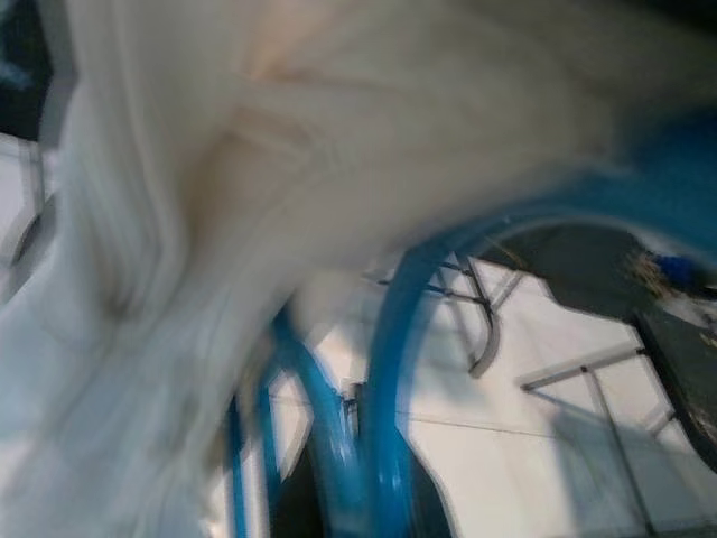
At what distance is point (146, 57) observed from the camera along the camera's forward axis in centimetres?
6.3

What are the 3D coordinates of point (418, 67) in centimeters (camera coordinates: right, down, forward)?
(0.8, -2.7, 6.1)

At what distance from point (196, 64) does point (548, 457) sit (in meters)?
1.00

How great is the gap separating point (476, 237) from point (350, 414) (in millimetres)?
35

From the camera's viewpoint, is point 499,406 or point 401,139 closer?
point 401,139

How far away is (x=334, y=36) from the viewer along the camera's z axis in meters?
0.06

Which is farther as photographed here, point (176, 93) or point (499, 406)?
point (499, 406)

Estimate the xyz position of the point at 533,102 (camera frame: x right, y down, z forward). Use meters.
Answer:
(0.023, -0.022, 0.060)

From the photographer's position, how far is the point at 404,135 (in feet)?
0.21

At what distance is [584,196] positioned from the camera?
0.06 meters

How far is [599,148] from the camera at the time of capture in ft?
0.20

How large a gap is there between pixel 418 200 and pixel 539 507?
3.096 feet

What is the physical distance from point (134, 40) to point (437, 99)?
4.3 cm

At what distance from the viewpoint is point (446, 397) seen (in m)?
0.89

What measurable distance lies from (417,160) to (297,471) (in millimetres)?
57

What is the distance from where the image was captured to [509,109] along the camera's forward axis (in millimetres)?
61

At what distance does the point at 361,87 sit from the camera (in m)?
0.06

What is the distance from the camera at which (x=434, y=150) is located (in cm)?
6.5

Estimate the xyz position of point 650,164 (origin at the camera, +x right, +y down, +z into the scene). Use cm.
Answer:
(3.7, -1.3, 5.7)

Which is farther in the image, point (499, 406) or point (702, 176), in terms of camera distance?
point (499, 406)
